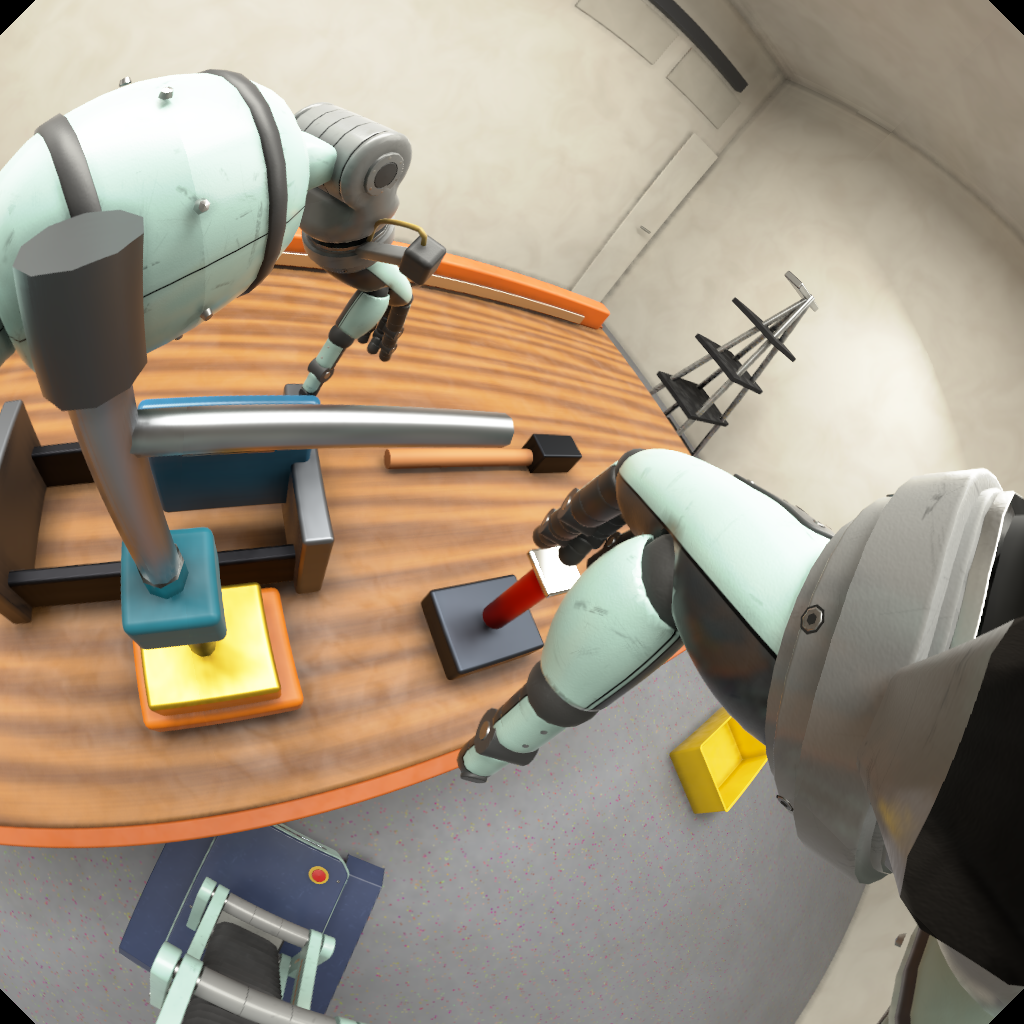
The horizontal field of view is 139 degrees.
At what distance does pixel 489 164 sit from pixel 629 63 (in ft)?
4.438

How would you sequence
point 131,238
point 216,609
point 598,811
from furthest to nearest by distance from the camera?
point 598,811 > point 216,609 > point 131,238

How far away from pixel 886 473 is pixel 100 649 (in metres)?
3.429

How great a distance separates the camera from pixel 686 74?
1740 mm

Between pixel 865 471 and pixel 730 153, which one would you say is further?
pixel 730 153

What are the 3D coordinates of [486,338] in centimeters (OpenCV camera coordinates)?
(-5.7, -38.6, 88.4)

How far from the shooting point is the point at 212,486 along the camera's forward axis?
32.9cm

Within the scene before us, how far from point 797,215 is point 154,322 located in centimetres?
383.6

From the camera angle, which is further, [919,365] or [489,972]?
[919,365]

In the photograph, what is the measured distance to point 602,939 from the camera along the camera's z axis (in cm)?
92.3

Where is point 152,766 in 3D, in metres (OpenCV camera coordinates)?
(-0.329, 0.233, 0.234)

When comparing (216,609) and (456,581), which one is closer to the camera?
(216,609)

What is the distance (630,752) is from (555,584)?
1477mm

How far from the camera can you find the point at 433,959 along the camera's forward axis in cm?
71.2

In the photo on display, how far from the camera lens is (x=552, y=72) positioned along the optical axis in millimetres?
1685

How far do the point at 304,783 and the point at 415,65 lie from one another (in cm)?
314.0

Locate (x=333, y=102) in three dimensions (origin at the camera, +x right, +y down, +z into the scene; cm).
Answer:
(-105.4, -241.9, 148.1)

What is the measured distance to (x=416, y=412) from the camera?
0.510ft

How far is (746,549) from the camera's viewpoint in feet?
0.214

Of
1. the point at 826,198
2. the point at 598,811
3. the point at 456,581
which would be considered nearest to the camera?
the point at 456,581

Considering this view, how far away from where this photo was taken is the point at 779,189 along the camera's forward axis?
220.0 centimetres

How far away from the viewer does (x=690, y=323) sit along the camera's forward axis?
3.150 metres
